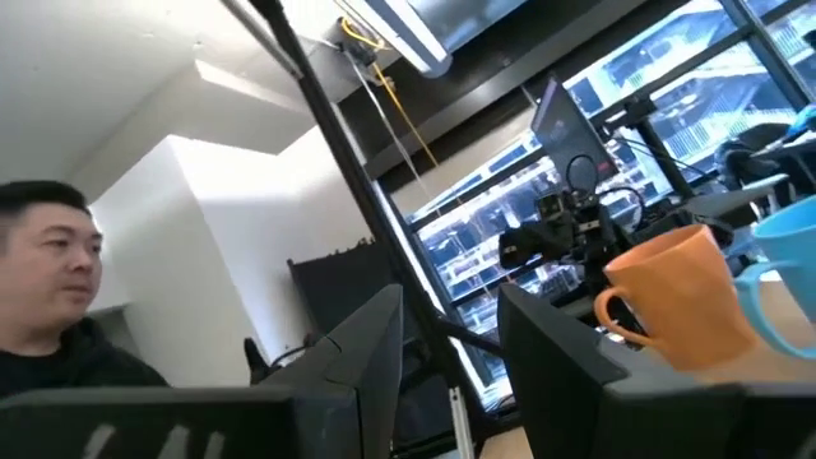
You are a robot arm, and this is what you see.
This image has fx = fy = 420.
Input: Should you shift left or right to be lined up with the blue mug at pixel column 786, row 233?
Output: right
Input: What's the along-axis gap between the gripper tips and the blue mug at pixel column 786, row 233 in centimetres? Just the number.
Output: 12.3
